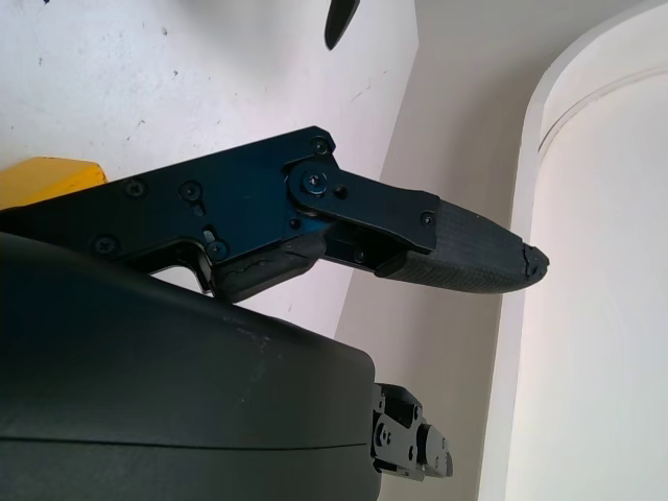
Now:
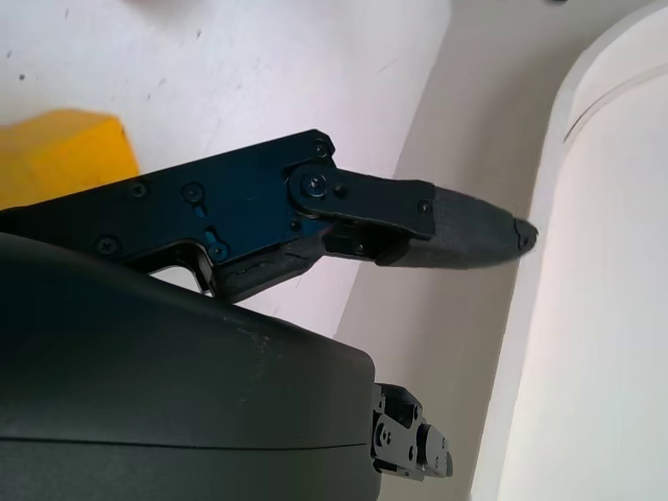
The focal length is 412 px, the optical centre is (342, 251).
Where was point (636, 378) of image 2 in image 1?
[628, 381]
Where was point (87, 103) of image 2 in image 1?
[65, 150]
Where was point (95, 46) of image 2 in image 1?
[71, 92]
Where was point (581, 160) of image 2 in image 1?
[556, 169]
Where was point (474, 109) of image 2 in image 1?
[449, 125]
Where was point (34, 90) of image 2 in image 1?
[10, 141]
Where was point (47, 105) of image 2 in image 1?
[23, 156]
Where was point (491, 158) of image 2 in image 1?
[469, 172]
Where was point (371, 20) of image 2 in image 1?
[344, 47]
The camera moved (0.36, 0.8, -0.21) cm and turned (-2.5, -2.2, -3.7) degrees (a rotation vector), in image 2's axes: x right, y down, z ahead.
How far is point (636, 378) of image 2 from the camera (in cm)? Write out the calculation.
Match in image 1: (628, 381)
Lens distortion: small
Without the rotation = (628, 381) rotated by (2.5, 2.2, 3.7) degrees = (639, 384)
Disparity in y = 384 - 378 = 6 px, too small to triangulate
Estimated depth ≈ 65.7 cm
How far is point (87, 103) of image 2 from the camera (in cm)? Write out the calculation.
Match in image 1: (65, 150)
Lens distortion: small
Without the rotation = (65, 150) rotated by (2.5, 2.2, 3.7) degrees = (92, 116)
Disparity in y = 116 - 103 = 13 px
Pixels from centre = 116 - 251 = -135 px
Depth = (focal length · move down - pixels from centre · move ahead) / disparity = (412 · 0.8 - (-135) · (-0.21)) / 13 = (329.6 - 28.35) / 13 = 301.25 / 13 = 23.2 cm
